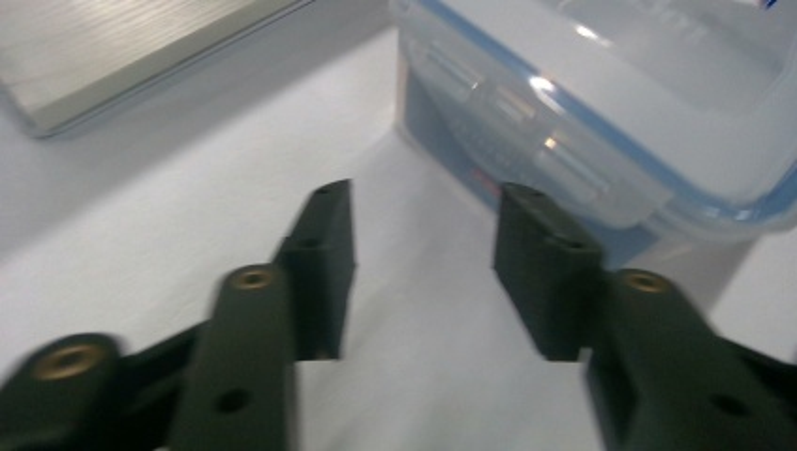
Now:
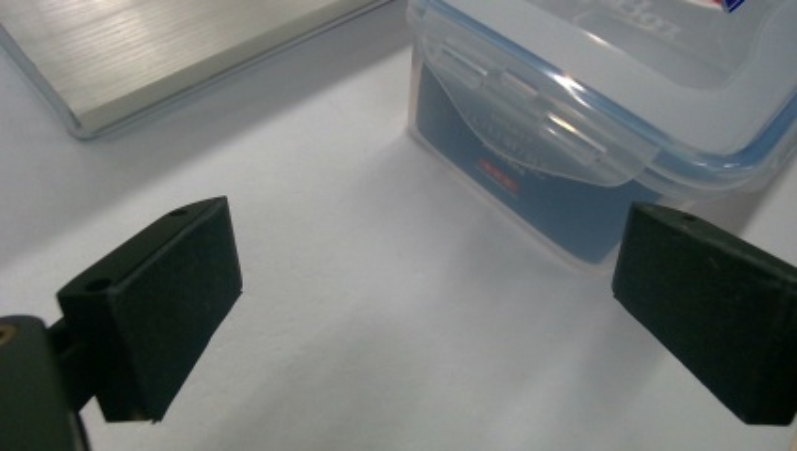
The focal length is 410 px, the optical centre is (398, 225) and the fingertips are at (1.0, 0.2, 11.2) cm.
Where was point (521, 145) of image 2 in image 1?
[514, 164]
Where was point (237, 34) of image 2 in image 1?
[208, 12]
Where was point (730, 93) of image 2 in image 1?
[758, 118]
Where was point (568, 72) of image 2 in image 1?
[569, 92]
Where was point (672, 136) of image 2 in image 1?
[684, 177]
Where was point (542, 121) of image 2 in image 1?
[537, 146]
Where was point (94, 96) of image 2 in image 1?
[48, 90]
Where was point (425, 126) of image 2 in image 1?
[414, 125]
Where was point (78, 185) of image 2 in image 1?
[35, 191]
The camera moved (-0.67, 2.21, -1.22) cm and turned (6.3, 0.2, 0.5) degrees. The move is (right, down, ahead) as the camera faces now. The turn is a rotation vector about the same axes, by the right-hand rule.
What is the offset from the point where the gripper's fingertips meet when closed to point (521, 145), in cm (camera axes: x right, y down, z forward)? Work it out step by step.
Same point in image 1: (514, 164)
Lens distortion: small
Corrected for the turn = (514, 164) rotated by (-6.3, -0.2, -0.5) degrees = (511, 209)
Shift in y = 209 - 145 = 64 px
Pixels from centre = 209 - 225 = -16 px
Depth = (focal length * move down - pixels from centre * move ahead) / shift = (410 * 2.21 - (-16) * (-1.22)) / 64 = (906.1 - 19.52) / 64 = 886.58 / 64 = 13.9 cm
Right of the camera = (x - centre x) * depth / focal length = (521 - 398) * 13.9 / 410 = 4.2 cm
Down from the camera = (y - centre y) * depth / focal length = (145 - 225) * 13.9 / 410 = -2.7 cm
Offset = (right, down, depth) - fingertips = (4.2, -2.7, 13.9) - (1.0, 0.2, 11.2) = (3.2, -2.9, 2.7) cm
Would the fingertips close on that exact spot? no
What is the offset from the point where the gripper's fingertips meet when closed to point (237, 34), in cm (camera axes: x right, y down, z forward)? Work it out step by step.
Same point in image 1: (208, 12)
Lens distortion: small
Corrected for the turn = (208, 12) rotated by (-6.3, -0.2, -0.5) degrees = (214, 68)
Shift in y = 68 - 34 = 34 px
Pixels from centre = 68 - 225 = -157 px
Depth = (focal length * move down - pixels from centre * move ahead) / shift = (410 * 2.21 - (-157) * (-1.22)) / 34 = (906.1 - 191.54) / 34 = 714.56 / 34 = 21.0 cm
Right of the camera = (x - centre x) * depth / focal length = (237 - 398) * 21.0 / 410 = -8.2 cm
Down from the camera = (y - centre y) * depth / focal length = (34 - 225) * 21.0 / 410 = -9.8 cm
Offset = (right, down, depth) - fingertips = (-8.2, -9.8, 21.0) - (1.0, 0.2, 11.2) = (-9.2, -10.0, 9.8) cm
Would the fingertips close on that exact spot? no
